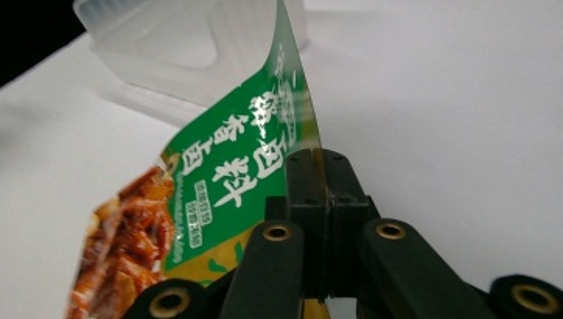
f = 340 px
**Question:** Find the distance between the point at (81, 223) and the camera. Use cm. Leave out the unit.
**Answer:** 26.8

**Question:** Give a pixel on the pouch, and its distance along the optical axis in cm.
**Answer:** (244, 159), 17.4 centimeters

